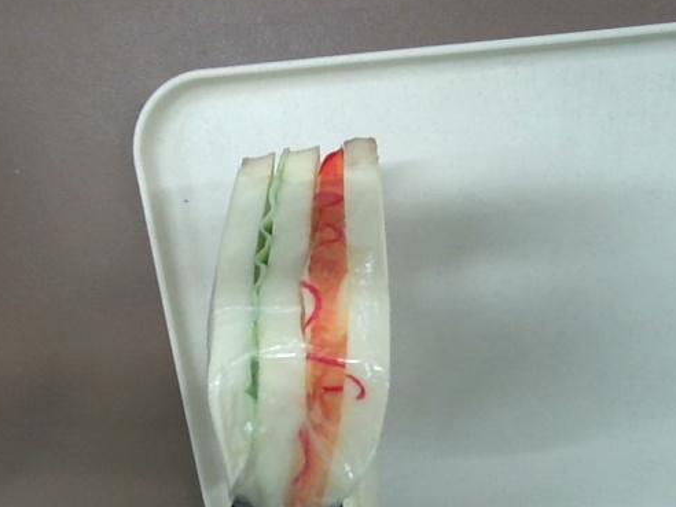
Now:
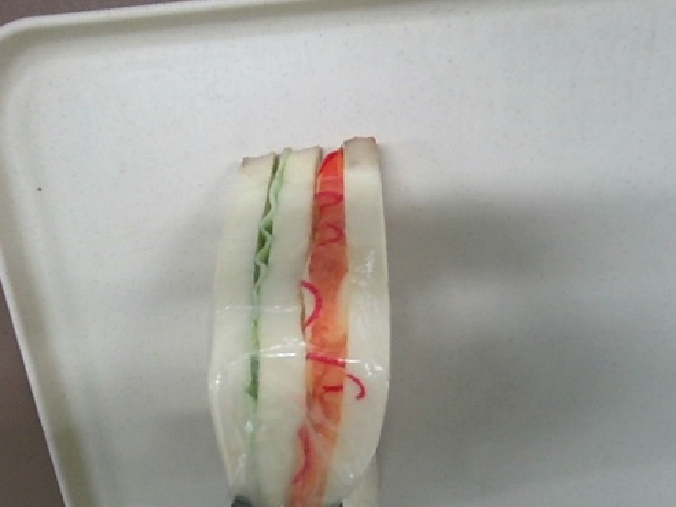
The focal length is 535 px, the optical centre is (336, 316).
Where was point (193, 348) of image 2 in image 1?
hidden
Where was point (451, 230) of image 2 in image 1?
[513, 231]
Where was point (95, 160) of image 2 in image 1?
[233, 177]
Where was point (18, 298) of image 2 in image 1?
[167, 289]
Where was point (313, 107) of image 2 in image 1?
[409, 136]
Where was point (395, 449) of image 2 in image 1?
[462, 408]
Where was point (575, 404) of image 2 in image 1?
[607, 369]
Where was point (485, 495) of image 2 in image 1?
[534, 445]
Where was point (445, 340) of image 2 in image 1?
[506, 318]
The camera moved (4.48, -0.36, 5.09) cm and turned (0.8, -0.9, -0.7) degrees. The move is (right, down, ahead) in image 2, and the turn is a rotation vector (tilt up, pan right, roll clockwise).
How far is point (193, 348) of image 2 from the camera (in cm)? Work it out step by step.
Match in image 1: hidden, so can't triangulate
Estimated depth ~ 21.2 cm
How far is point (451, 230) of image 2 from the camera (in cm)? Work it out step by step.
Match in image 1: (513, 231)
Lens distortion: small
Corrected for the turn = (513, 231) rotated by (-0.8, 0.9, 0.7) degrees = (523, 240)
Disparity in x = 523 - 451 = 72 px
Pixels from centre = 523 - 336 = 187 px
Depth = (focal length * move right - pixels from centre * move ahead) / disparity = (535 * 4.48 - 187 * 5.09) / 72 = (2396.8 - 951.83) / 72 = 1444.97 / 72 = 20.1 cm
